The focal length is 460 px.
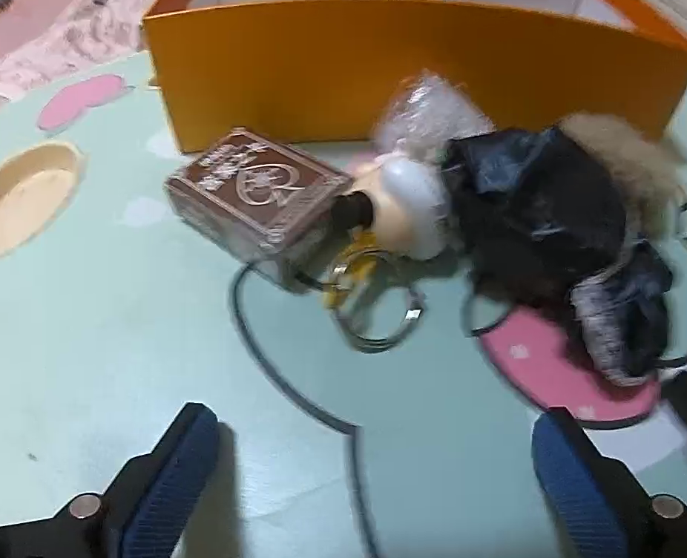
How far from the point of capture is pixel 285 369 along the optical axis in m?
0.131

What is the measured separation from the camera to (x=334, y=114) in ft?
0.579

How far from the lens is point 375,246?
13.6 cm

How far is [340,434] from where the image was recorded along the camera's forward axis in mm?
120

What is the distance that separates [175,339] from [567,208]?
0.122 meters

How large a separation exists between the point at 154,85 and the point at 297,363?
19.0 cm

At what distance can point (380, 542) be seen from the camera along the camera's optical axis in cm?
10.2

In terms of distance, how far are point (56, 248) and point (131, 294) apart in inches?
1.93

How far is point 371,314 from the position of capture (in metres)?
0.142

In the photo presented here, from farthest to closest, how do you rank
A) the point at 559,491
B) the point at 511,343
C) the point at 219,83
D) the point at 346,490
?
the point at 219,83 → the point at 511,343 → the point at 346,490 → the point at 559,491

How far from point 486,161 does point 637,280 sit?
5.7 centimetres

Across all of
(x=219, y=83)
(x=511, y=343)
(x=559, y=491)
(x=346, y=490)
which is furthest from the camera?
(x=219, y=83)

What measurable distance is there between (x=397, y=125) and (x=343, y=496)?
0.392ft

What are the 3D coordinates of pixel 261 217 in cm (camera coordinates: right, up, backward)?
(-2.5, 1.9, -13.9)

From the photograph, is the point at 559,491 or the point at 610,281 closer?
the point at 559,491

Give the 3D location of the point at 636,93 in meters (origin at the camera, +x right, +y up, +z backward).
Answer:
(0.131, 0.086, -0.164)

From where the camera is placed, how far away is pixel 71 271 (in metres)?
0.153

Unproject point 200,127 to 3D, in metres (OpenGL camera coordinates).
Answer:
(-0.060, 0.063, -0.177)

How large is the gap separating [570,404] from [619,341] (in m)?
0.025

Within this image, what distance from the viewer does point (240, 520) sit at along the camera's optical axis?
0.106 meters

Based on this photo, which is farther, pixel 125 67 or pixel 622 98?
pixel 125 67

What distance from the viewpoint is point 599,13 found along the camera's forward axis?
0.217 metres

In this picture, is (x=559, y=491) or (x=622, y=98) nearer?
(x=559, y=491)
